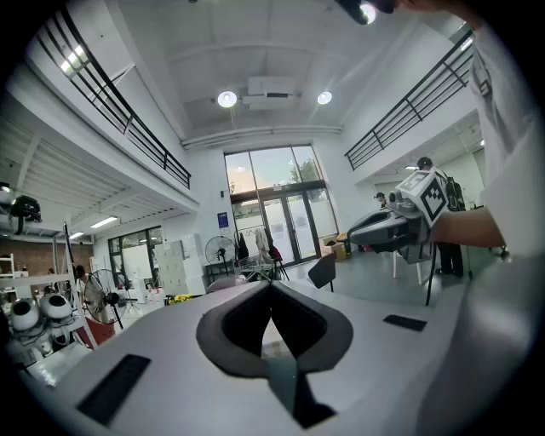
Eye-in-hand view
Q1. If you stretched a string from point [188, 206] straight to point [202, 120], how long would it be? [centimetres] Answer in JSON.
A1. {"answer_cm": 342.0}

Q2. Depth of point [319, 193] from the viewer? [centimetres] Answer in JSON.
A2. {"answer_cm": 466.7}

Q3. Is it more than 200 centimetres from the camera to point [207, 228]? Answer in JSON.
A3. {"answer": true}

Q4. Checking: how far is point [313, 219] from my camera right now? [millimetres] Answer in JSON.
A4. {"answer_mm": 4458}

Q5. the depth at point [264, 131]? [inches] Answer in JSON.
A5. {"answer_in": 163.3}

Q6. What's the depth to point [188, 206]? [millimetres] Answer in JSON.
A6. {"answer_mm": 3160}

